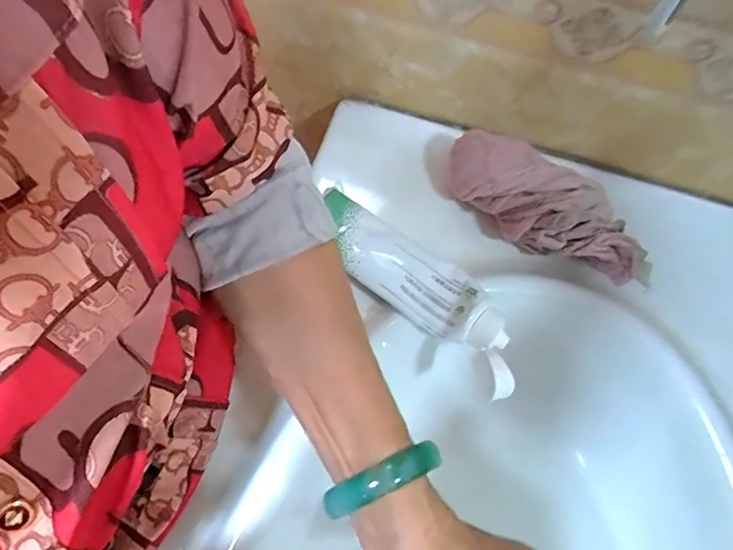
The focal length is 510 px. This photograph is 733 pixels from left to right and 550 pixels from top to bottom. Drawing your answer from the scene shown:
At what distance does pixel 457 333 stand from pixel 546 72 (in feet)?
0.663

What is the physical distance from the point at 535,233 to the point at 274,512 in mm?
265

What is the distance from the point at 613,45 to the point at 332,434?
1.010ft

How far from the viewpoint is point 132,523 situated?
0.273 metres

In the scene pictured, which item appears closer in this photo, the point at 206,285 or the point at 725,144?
the point at 206,285

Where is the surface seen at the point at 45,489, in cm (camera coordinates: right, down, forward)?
(-12.0, 8.0, 19.2)

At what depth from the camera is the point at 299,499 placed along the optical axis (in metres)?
0.347

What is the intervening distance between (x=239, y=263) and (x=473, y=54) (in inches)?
9.96

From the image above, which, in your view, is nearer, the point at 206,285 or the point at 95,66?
the point at 95,66

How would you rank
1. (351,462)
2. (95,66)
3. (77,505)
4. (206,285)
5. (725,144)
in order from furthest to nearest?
(725,144), (206,285), (351,462), (77,505), (95,66)

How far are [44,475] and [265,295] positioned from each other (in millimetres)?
118

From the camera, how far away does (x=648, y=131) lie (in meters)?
0.397

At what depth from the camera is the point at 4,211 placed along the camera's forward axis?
0.433 ft

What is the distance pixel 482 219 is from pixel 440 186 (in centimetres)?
4.6

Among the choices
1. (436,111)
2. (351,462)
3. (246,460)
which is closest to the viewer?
(351,462)

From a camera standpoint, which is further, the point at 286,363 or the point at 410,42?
the point at 410,42

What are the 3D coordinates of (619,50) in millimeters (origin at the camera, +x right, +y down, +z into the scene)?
(171, -151, 346)

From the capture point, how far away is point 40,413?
163mm

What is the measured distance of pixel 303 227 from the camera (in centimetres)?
26.7

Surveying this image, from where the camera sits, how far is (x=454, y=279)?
376 mm

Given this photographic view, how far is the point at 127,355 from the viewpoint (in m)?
0.206

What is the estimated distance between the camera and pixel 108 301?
168 millimetres

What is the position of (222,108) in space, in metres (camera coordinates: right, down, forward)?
(-0.064, -0.074, 0.227)
